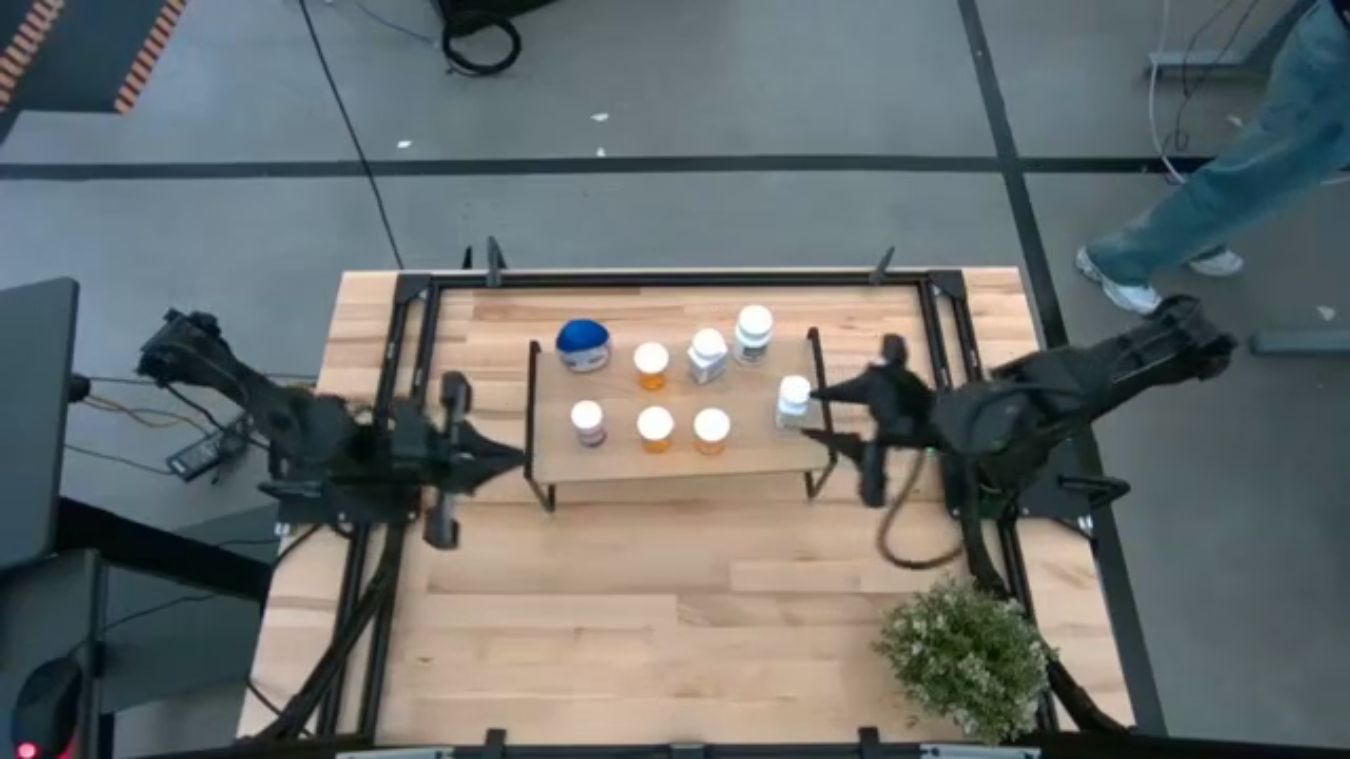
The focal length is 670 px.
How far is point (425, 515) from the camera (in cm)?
64.9
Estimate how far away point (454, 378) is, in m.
0.70
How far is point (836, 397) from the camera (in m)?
0.75
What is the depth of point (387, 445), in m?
0.68
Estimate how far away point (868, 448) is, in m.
0.69
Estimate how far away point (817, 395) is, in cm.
75.2
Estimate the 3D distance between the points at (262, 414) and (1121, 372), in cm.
85.9
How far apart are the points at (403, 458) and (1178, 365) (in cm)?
81.8
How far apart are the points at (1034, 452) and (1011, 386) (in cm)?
37.0
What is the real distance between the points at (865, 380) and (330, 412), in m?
0.52
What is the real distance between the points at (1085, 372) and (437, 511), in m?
0.63
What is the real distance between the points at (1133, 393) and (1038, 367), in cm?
25.5
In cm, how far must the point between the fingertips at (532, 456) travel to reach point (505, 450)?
2.9
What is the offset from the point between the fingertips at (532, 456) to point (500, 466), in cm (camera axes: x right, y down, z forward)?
-3.0, 0.9, -1.2
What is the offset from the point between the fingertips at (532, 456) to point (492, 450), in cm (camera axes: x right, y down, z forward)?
-4.0, -0.7, -0.8
